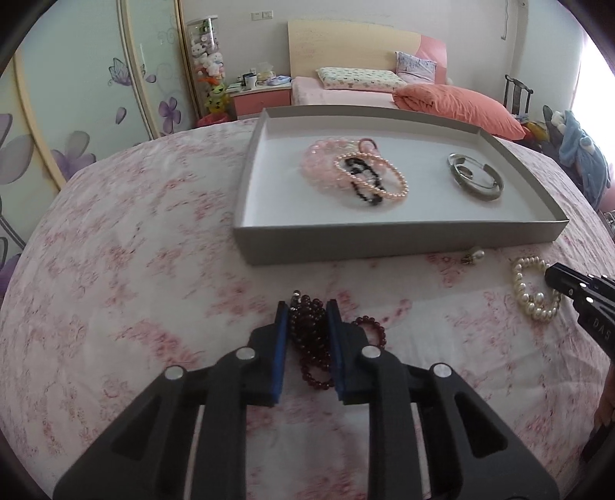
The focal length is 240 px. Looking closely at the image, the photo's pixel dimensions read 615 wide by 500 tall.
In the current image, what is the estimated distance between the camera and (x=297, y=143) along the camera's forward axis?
0.803 ft

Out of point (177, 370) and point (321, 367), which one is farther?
point (321, 367)

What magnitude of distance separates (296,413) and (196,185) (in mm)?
211

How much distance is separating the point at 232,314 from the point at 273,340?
50 millimetres

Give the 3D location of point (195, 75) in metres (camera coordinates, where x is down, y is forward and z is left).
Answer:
(-1.457, 1.392, 0.926)

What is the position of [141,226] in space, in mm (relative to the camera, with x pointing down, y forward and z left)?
(-23, 177, 151)

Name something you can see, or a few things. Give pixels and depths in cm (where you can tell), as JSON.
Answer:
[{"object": "bunched dark red bead strand", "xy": [312, 339]}, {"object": "pink-flowered white bedspread", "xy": [127, 269], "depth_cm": 14.8}]

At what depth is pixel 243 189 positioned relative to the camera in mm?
150

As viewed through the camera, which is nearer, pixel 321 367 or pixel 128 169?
pixel 321 367

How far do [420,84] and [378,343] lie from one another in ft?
4.606

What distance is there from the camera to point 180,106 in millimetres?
1405

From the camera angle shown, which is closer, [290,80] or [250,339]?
[250,339]

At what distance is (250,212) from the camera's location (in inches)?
6.37

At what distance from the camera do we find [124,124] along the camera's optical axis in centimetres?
82.2

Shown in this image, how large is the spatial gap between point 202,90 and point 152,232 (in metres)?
2.017

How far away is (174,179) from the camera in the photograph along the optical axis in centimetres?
21.9

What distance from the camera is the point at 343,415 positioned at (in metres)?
0.093

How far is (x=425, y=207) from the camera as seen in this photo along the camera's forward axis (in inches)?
7.06
